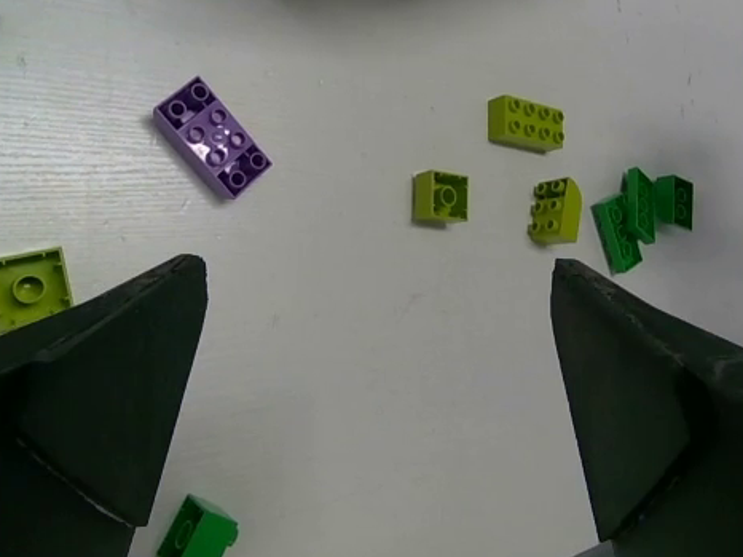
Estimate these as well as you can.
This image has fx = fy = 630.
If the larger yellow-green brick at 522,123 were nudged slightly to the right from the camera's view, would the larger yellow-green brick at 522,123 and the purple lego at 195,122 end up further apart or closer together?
further apart
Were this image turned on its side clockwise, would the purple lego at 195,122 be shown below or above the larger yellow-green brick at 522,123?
above
